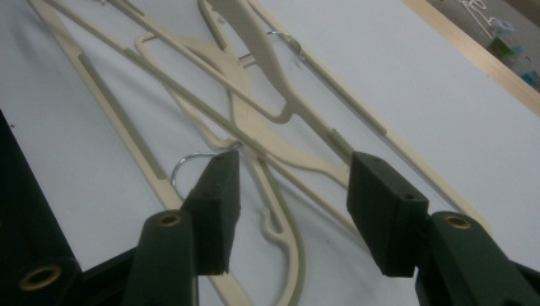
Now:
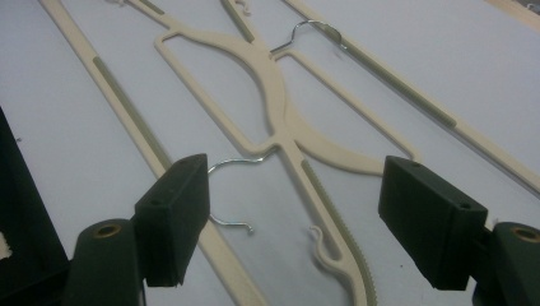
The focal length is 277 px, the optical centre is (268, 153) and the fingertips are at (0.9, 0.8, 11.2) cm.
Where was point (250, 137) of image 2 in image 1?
[217, 134]
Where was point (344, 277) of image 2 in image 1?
[284, 245]
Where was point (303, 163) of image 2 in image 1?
[259, 158]
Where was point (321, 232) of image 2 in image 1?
[269, 212]
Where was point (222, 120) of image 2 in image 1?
[194, 119]
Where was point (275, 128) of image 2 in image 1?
[239, 127]
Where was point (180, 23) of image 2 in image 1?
[159, 26]
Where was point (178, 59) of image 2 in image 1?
[157, 60]
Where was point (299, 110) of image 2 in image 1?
[260, 113]
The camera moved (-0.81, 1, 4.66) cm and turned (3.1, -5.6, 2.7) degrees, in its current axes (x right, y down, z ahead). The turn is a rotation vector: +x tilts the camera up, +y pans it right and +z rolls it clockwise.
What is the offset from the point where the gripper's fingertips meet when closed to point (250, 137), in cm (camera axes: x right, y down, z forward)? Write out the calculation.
Same point in image 1: (217, 134)
Lens distortion: small
With the camera's turn undone = (217, 134) rotated by (-3.1, 5.6, -2.7) degrees = (244, 151)
Disparity in y = 151 - 137 = 14 px
Pixels from centre = 151 - 153 = -2 px
Depth = (focal length * move down - pixels from centre * move ahead) / disparity = (277 * 1 - (-2) * 4.66) / 14 = (277 - (-9.32)) / 14 = 286.32 / 14 = 20.5 cm
Right of the camera = (x - centre x) * depth / focal length = (250 - 268) * 20.5 / 277 = -1.3 cm
Down from the camera = (y - centre y) * depth / focal length = (137 - 153) * 20.5 / 277 = -1.2 cm
Offset = (right, down, depth) - fingertips = (-1.3, -1.2, 20.5) - (0.9, 0.8, 11.2) = (-2.2, -2.0, 9.3) cm
Would closing now pinch that exact spot? no
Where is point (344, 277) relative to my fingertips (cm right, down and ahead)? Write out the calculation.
Same point in image 1: (284, 245)
Lens distortion: small
With the camera's turn undone = (284, 245) rotated by (-3.1, 5.6, -2.7) degrees = (317, 262)
Disparity in x = 317 - 344 = -27 px
Pixels from centre = 317 - 268 = 49 px
Depth = (focal length * move right - pixels from centre * move ahead) / disparity = (277 * (-0.81) - 49 * 4.66) / (-27) = (-224.37 - 228.34) / (-27) = -452.71 / (-27) = 16.8 cm
Right of the camera = (x - centre x) * depth / focal length = (344 - 268) * 16.8 / 277 = 4.6 cm
Down from the camera = (y - centre y) * depth / focal length = (277 - 153) * 16.8 / 277 = 7.5 cm
Offset = (right, down, depth) - fingertips = (4.6, 7.5, 16.8) - (0.9, 0.8, 11.2) = (3.7, 6.7, 5.6) cm
Would closing now pinch that exact spot? no
